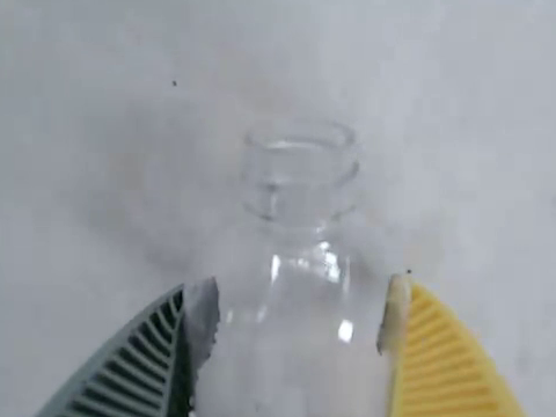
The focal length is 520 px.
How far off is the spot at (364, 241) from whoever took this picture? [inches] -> 5.2 inches.
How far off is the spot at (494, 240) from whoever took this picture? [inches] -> 4.9 inches.
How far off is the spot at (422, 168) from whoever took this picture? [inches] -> 4.7 inches.
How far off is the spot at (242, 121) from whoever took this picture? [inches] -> 4.6 inches.
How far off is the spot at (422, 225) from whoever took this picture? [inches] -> 4.9 inches.
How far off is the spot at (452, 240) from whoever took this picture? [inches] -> 4.9 inches.
